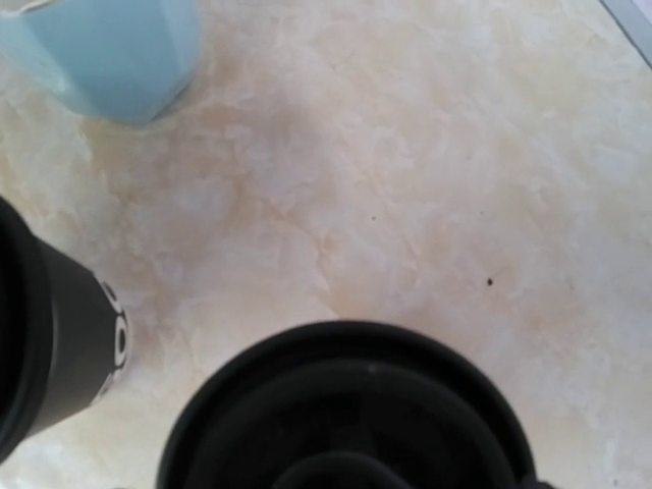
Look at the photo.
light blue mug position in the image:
x=116, y=51
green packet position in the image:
Not found.
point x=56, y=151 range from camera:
9.5 inches.
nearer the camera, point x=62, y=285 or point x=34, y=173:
Point x=62, y=285.
